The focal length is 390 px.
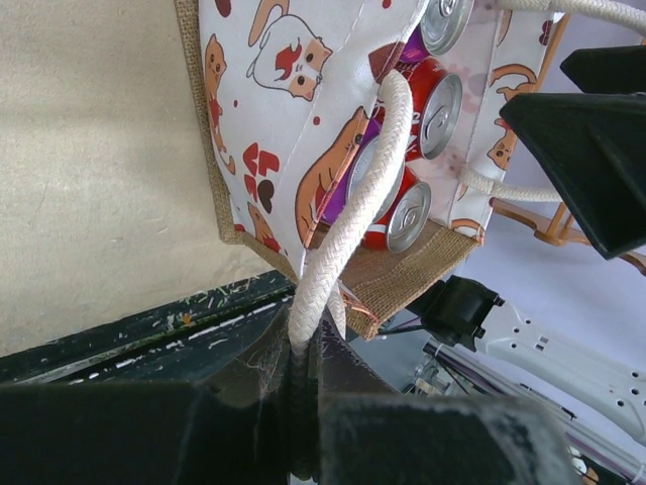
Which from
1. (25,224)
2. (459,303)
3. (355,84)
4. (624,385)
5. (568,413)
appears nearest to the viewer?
(355,84)

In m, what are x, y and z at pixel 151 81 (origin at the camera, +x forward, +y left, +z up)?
(0.223, 0.101, 0.094)

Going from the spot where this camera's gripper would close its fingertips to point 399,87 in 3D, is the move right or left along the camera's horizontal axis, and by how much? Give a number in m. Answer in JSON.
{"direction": "right", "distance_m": 0.032}

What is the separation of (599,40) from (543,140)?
22.98 inches

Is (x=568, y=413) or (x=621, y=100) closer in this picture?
(x=621, y=100)

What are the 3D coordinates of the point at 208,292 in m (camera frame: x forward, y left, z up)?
(0.330, 0.100, -0.039)

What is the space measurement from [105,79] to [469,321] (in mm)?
441

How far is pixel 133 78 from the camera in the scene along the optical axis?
0.707 feet

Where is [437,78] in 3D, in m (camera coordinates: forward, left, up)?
(0.229, -0.064, 0.098)

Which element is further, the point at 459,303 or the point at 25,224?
the point at 459,303

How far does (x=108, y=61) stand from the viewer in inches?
7.99

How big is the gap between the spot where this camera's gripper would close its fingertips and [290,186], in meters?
0.056

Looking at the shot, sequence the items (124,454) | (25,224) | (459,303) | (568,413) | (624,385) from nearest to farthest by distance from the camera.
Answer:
(124,454)
(25,224)
(624,385)
(459,303)
(568,413)

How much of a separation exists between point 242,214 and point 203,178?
38 mm

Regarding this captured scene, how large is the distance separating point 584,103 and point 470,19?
0.123m

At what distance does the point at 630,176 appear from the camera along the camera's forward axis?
0.500ft

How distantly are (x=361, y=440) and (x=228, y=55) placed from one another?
0.201m

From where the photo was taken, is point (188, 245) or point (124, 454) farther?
point (188, 245)

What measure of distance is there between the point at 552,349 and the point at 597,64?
0.323 m

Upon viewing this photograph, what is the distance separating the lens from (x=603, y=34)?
0.582 m

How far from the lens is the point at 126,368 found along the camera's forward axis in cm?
29.6

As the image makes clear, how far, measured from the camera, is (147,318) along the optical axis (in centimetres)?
29.8

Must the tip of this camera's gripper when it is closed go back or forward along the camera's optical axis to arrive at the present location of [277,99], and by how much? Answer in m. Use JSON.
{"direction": "forward", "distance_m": 0.023}

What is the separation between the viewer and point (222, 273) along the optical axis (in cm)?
33.0

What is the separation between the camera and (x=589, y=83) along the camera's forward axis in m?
0.225

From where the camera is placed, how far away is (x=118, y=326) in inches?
11.04

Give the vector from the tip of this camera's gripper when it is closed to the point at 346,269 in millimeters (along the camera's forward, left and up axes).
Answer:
(117, -21, 9)
